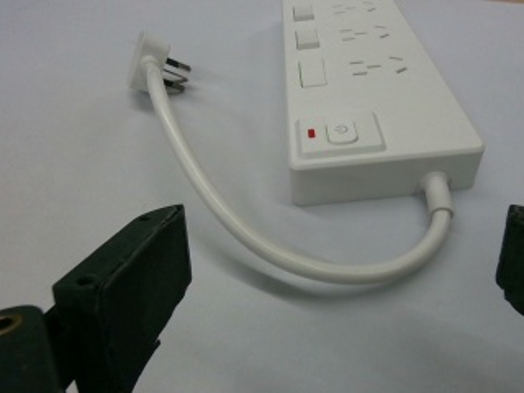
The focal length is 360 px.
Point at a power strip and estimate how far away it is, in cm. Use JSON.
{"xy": [379, 126], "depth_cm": 16.6}
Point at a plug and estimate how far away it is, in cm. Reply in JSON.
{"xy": [151, 49], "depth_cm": 21.7}
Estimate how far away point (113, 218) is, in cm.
17.1
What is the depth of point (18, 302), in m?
0.143
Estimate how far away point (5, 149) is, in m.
0.215
